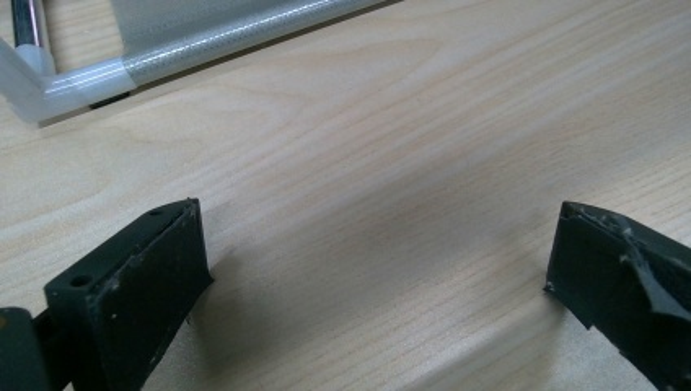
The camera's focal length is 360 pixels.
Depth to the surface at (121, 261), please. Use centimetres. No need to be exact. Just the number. 6
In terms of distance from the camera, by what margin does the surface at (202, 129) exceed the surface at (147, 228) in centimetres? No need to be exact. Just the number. 5
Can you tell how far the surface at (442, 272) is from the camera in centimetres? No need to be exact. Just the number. 10
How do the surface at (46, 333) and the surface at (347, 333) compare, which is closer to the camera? surface at (46, 333)
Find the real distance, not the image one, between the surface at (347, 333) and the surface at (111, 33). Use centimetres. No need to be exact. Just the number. 15
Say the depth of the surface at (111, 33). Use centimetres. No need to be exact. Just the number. 14
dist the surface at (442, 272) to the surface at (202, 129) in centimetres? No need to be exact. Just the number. 9
